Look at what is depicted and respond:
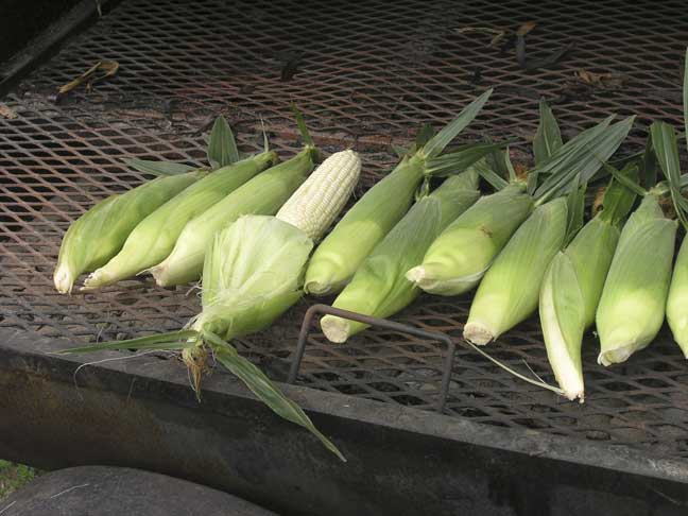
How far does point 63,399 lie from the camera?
6.37ft

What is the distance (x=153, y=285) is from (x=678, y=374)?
4.24 feet

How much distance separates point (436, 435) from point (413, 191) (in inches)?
35.1

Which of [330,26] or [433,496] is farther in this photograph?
[330,26]

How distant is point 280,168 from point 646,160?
1.00 meters

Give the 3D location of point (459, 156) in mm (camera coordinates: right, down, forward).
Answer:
(316, -278, 2344)

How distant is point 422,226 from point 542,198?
34cm

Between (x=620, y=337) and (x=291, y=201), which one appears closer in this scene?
(x=620, y=337)

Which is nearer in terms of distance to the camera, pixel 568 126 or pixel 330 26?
pixel 568 126

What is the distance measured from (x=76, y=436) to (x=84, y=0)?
7.39ft

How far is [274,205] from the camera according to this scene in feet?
7.67

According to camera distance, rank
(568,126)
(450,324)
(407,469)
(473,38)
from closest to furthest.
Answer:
(407,469), (450,324), (568,126), (473,38)

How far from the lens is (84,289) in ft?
7.09

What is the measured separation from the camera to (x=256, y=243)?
6.51 ft

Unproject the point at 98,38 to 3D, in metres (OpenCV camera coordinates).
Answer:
(-1.02, -0.91, 3.54)

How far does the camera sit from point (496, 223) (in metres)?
2.08

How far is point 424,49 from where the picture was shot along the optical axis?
3.26 metres

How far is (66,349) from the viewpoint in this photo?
1.86 metres

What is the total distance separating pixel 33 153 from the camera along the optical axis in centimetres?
292

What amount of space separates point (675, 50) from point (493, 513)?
2030mm

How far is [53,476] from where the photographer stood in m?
2.01

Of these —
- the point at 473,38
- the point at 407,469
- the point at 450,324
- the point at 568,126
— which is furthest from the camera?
the point at 473,38

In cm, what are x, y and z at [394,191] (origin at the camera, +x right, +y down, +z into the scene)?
(13, -18, 228)
